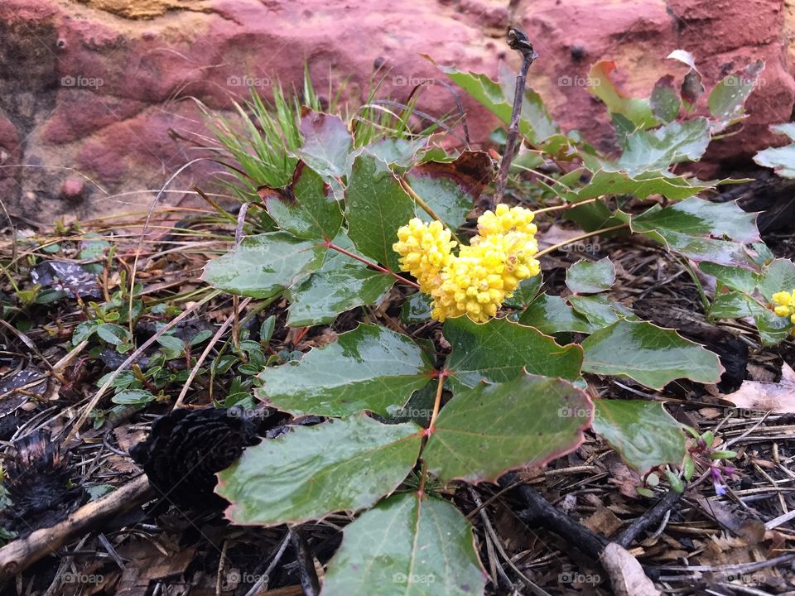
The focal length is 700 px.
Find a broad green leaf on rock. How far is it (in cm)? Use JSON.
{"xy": [318, 471], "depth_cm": 21.4}
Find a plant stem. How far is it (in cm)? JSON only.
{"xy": [517, 112], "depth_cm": 29.6}
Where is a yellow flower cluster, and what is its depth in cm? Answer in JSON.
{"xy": [472, 262], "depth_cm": 23.6}
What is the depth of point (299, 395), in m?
0.24
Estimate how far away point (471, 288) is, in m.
0.23
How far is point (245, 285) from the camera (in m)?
0.26
